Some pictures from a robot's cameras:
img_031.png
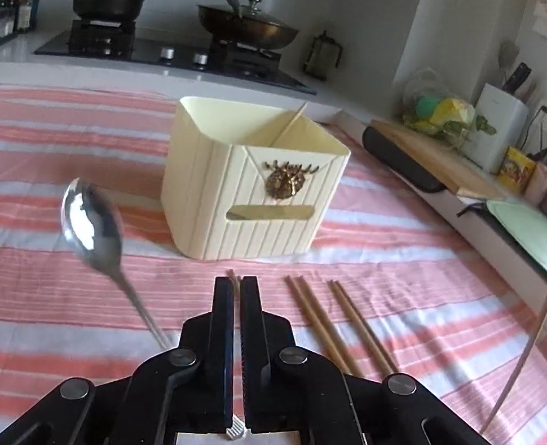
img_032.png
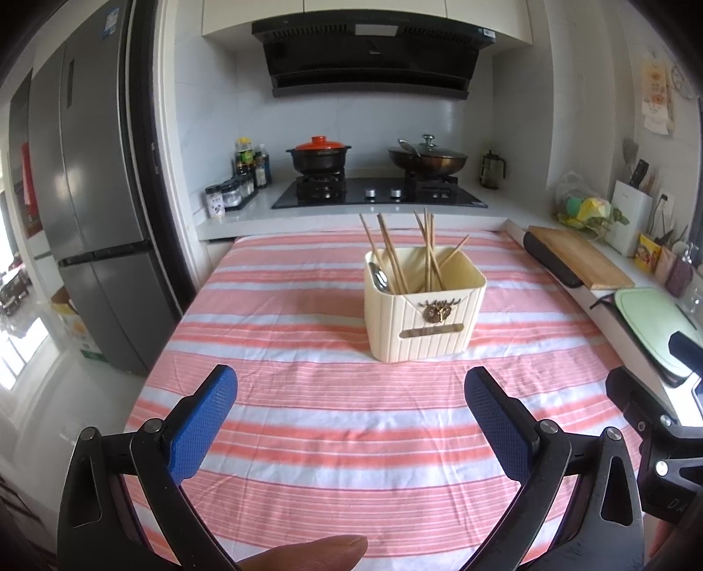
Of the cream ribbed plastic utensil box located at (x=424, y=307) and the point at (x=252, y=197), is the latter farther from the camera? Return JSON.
{"value": true}
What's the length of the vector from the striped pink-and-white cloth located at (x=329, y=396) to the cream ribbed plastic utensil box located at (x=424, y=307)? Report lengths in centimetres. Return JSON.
{"value_cm": 16.9}
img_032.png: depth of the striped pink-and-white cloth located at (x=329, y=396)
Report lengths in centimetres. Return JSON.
{"value_cm": 34.4}
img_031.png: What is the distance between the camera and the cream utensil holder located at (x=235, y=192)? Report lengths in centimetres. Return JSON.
{"value_cm": 29.4}
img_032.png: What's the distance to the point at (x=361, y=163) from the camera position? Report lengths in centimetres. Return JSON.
{"value_cm": 119.7}
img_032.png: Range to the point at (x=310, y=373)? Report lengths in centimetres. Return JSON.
{"value_cm": 37.6}
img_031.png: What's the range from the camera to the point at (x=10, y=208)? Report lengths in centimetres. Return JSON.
{"value_cm": 28.1}
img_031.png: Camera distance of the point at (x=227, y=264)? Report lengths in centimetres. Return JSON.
{"value_cm": 33.6}
